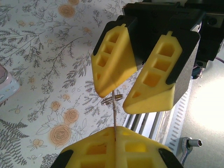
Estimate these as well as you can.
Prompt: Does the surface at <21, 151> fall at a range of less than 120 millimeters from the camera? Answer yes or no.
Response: No.

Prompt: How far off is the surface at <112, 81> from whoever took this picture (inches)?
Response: 4.9 inches.

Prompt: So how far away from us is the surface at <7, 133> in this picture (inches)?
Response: 9.4 inches.

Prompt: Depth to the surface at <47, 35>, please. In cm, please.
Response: 30.7 centimeters.

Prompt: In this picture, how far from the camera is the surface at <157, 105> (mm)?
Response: 100 millimeters.

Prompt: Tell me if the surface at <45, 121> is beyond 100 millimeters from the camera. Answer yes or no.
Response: Yes.

